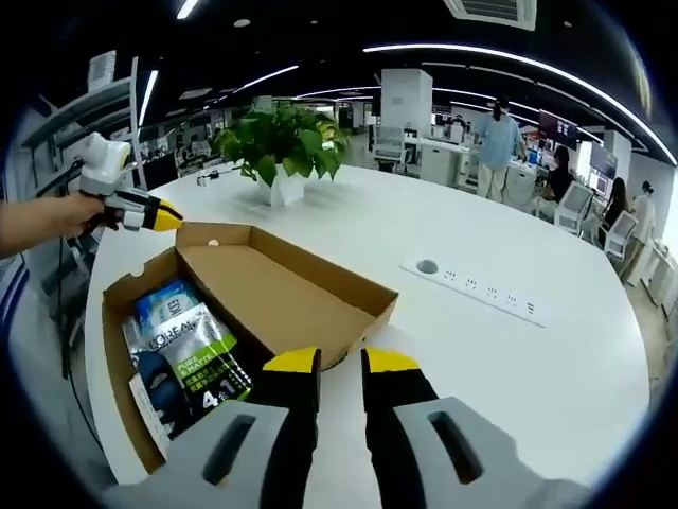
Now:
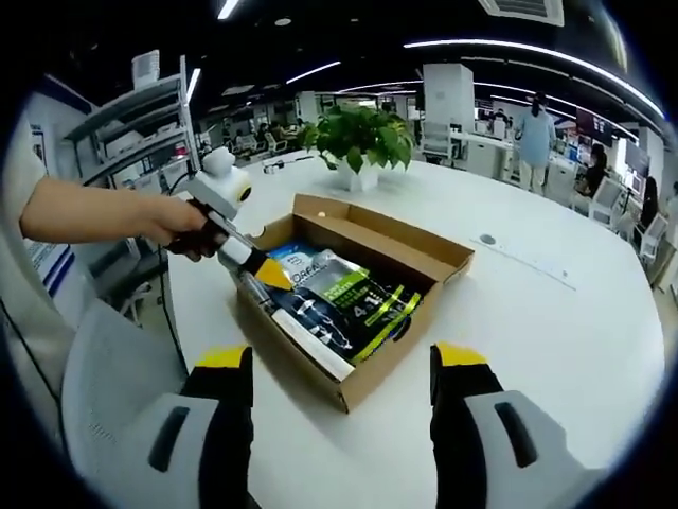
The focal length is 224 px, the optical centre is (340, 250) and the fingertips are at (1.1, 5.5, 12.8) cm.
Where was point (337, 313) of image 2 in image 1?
[183, 399]
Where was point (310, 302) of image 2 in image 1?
[163, 377]
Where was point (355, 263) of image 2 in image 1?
[226, 326]
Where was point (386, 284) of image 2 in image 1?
[247, 366]
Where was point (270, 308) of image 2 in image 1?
[133, 368]
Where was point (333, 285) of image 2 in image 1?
[190, 357]
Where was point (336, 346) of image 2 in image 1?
[174, 437]
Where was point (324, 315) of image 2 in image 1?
[170, 399]
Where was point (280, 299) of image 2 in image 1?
[142, 362]
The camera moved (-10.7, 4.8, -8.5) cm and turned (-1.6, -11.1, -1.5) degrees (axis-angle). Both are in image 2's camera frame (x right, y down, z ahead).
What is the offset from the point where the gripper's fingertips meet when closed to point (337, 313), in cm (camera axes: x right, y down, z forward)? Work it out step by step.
Same point in image 1: (183, 399)
Lens distortion: too large to triangulate
Estimated depth ~ 23.4 cm
Right of the camera ~ -0.3 cm
Down from the camera ~ 6.8 cm
Offset = (right, down, depth) - fingertips = (-0.3, 6.8, 23.4) - (1.1, 5.5, 12.8) = (-1.4, 1.3, 10.6) cm
Would the fingertips close on that exact spot? no
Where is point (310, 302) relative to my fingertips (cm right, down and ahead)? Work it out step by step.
Same point in image 1: (163, 377)
Lens distortion: too large to triangulate
Estimated depth ~ 25.1 cm
Right of the camera ~ -3.4 cm
Down from the camera ~ 6.0 cm
Offset = (right, down, depth) - fingertips = (-3.4, 6.0, 25.1) - (1.1, 5.5, 12.8) = (-4.5, 0.5, 12.3) cm
Would the fingertips close on that exact spot? no
